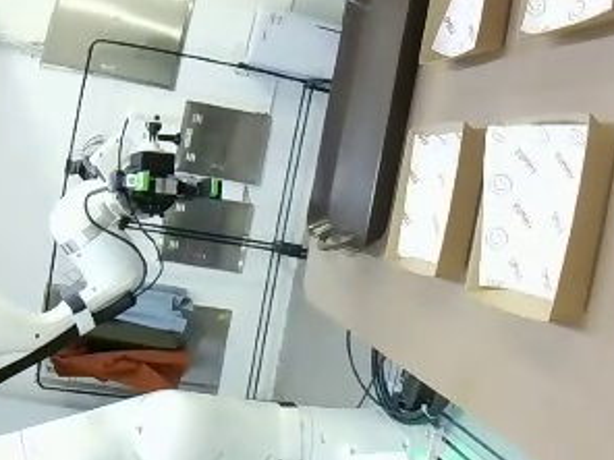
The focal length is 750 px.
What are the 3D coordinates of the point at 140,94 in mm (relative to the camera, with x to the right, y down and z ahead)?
(-938, -769, 4128)

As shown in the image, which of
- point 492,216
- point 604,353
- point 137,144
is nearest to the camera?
point 604,353

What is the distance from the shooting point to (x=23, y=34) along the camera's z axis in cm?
395.8

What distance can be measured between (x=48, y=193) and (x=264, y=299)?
137.3 centimetres

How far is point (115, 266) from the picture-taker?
1.083 m

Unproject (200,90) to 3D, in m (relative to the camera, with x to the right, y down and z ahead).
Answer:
(-0.610, -0.800, 4.219)

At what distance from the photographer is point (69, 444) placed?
89.9 cm

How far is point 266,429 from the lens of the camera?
97.1 centimetres

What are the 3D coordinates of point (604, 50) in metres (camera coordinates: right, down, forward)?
(0.213, -0.134, 0.508)

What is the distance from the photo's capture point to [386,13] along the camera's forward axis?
0.951 metres

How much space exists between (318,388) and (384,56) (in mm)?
2993

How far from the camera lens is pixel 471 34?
26.74 inches

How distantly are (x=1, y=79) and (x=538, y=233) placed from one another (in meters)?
3.985

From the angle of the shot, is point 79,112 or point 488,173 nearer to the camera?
point 488,173

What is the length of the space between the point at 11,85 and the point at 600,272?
4.025m

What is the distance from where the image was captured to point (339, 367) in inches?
139.31

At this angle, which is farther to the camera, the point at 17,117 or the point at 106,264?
the point at 17,117

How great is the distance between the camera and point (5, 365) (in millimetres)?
992

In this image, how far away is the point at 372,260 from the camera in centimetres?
89.8

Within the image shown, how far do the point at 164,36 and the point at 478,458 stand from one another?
12.212 feet

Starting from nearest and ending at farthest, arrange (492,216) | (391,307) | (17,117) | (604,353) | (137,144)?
(604,353)
(492,216)
(391,307)
(137,144)
(17,117)

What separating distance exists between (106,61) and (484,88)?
371.1 cm

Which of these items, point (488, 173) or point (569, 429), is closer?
point (569, 429)
